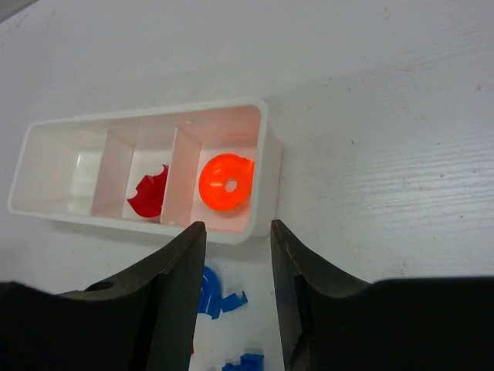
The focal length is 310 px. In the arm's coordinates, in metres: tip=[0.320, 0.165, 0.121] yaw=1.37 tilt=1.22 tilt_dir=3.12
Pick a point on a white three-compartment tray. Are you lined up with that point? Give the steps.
White three-compartment tray: pixel (82, 164)
Going straight down, the gripper lands at: (298, 246)
Gap right in the image ≈ -0.255 m
Gap up in the image ≈ 0.111 m
Image right, in the arm's axes = (cos(yaw), sin(yaw)) = (cos(1.37), sin(1.37)) = (0.199, 0.980)
Image up, in the arm's axes = (-sin(yaw), cos(yaw)) = (-0.980, 0.199)
Move = gap right × image right + gap up × image up = -0.255 × (0.199, 0.980) + 0.111 × (-0.980, 0.199) = (-0.160, -0.228) m
New position = tip + move = (0.320, 0.165) + (-0.160, -0.228) = (0.160, -0.063) m
Length of the move = √((-0.160)² + (-0.228)²) = 0.279 m
Lined up (within 0.02 m)? 0.279 ≥ 0.02, so no
